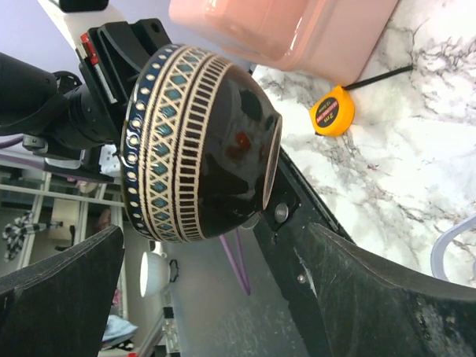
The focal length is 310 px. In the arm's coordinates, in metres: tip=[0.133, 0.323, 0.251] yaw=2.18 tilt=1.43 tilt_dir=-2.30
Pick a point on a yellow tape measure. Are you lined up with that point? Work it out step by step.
Yellow tape measure: at (331, 115)
Spot straight below the gripper: (459, 269)
Gap right in the picture ≈ -0.076 m
Gap up in the picture ≈ 0.201 m
Picture right, in the arm's axes = (cos(yaw), sin(yaw)) = (cos(2.18), sin(2.18)) = (-0.572, 0.820)
Picture up, in the arm's axes = (-sin(yaw), cos(yaw)) = (-0.820, -0.572)
Move = gap right × picture right + gap up × picture up = -0.076 × (-0.572, 0.820) + 0.201 × (-0.820, -0.572) = (-0.121, -0.177) m
New position = tip + move = (0.133, 0.323) + (-0.121, -0.177) = (0.012, 0.146) m
Distance to move = √((-0.121)² + (-0.177)²) = 0.214 m
Lined up (within 0.02 m)? 0.214 ≥ 0.02, so no
